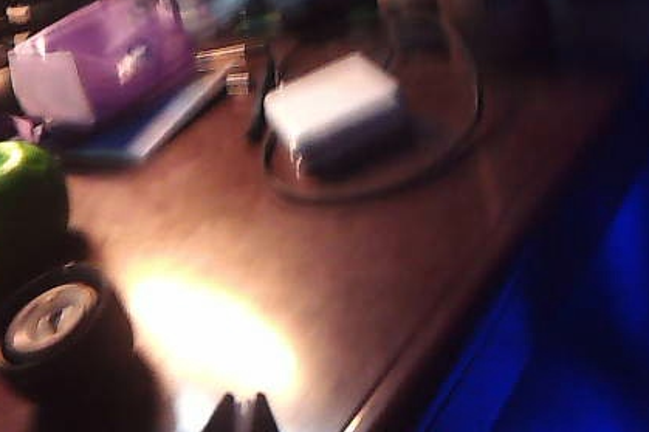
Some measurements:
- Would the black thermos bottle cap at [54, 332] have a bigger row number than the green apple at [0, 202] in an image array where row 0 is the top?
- yes
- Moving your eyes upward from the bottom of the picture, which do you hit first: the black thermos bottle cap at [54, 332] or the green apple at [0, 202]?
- the black thermos bottle cap
